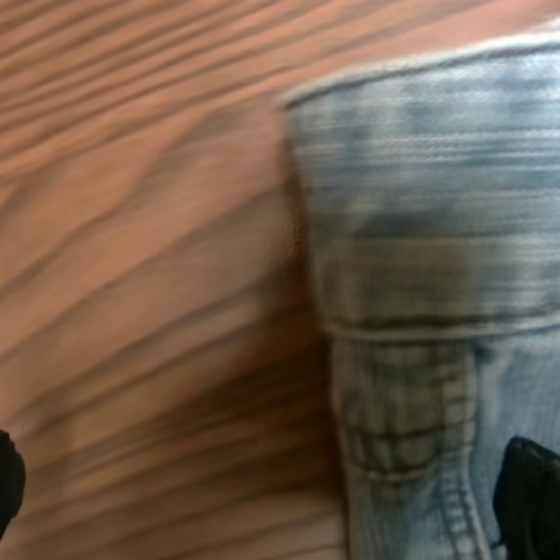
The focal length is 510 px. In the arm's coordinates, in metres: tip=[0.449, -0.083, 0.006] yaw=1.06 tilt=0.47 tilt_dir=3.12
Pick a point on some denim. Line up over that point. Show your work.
Denim: at (525, 164)
Going straight down, the gripper lands at: (269, 435)
Error right in the picture: about 0.049 m
Error up in the picture: about 0.056 m
Picture right, in the arm's axes = (cos(yaw), sin(yaw)) = (cos(1.06), sin(1.06)) = (0.489, 0.872)
Picture up, in the arm's axes = (-sin(yaw), cos(yaw)) = (-0.872, 0.489)
Move = error right * picture right + error up * picture up = 0.049 * (0.489, 0.872) + 0.056 * (-0.872, 0.489) = (-0.025, 0.070) m
Goal = tip + move = (0.449, -0.083) + (-0.025, 0.070) = (0.424, -0.013) m
Length of the move = sqrt((-0.025)^2 + 0.070^2) = 0.074 m
Lined up already (within 0.02 m)? 0.074 >= 0.02, so no
